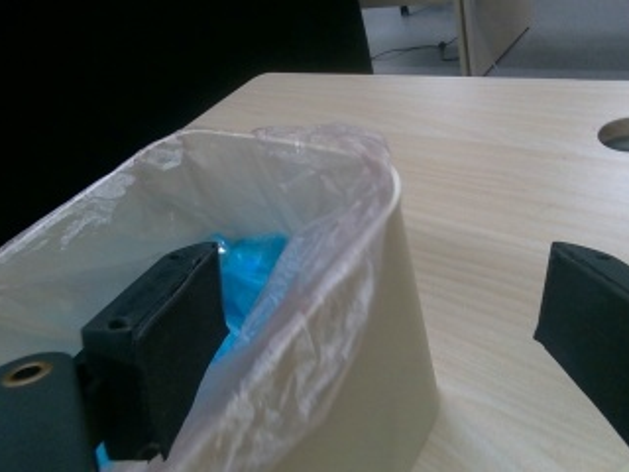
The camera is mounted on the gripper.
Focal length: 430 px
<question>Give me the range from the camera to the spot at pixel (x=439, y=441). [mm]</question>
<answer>212 millimetres</answer>
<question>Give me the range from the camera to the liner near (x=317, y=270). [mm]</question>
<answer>121 millimetres</answer>
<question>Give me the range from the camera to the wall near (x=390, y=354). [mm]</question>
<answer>160 millimetres</answer>
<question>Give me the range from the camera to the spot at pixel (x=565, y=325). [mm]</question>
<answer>85 millimetres</answer>
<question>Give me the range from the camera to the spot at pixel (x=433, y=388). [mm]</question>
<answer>209 millimetres</answer>
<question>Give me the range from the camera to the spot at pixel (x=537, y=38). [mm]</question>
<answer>1842 millimetres</answer>
